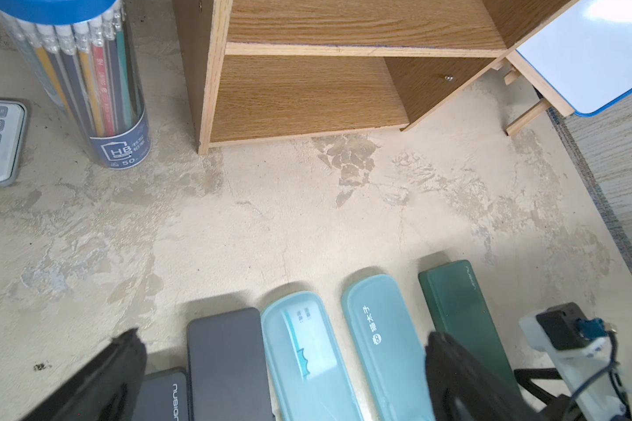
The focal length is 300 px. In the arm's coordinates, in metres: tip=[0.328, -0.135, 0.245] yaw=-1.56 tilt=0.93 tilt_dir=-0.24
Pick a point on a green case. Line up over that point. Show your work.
Green case: at (455, 301)
Going straight down, the gripper lands at: (218, 330)
Offset right in the picture ≈ 0.283 m
Offset up in the picture ≈ 0.027 m
Picture right, in the arm's axes = (cos(yaw), sin(yaw)) = (cos(-1.56), sin(-1.56)) = (0.011, -1.000)
Picture up, in the arm's axes = (-sin(yaw), cos(yaw)) = (1.000, 0.011)
Move = offset right × picture right + offset up × picture up = 0.283 × (0.011, -1.000) + 0.027 × (1.000, 0.011) = (0.030, -0.283) m
Goal = tip + move = (0.328, -0.135) + (0.030, -0.283) = (0.358, -0.418) m
Length of the move = √(0.030² + (-0.283)²) = 0.285 m
Lined up to begin with (within 0.02 m)? 0.285 ≥ 0.02, so no
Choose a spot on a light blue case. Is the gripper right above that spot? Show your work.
Light blue case: at (323, 418)
Going straight down, the gripper lands at: (218, 330)
Offset right in the picture ≈ 0.106 m
Offset up in the picture ≈ -0.073 m
Picture right, in the arm's axes = (cos(yaw), sin(yaw)) = (cos(-1.56), sin(-1.56)) = (0.011, -1.000)
Picture up, in the arm's axes = (-sin(yaw), cos(yaw)) = (1.000, 0.011)
Move = offset right × picture right + offset up × picture up = 0.106 × (0.011, -1.000) + (-0.073) × (1.000, 0.011) = (-0.072, -0.107) m
Goal = tip + move = (0.328, -0.135) + (-0.072, -0.107) = (0.256, -0.242) m
Length of the move = √((-0.072)² + (-0.107)²) = 0.129 m
Lined up (within 0.02 m)? 0.129 ≥ 0.02, so no
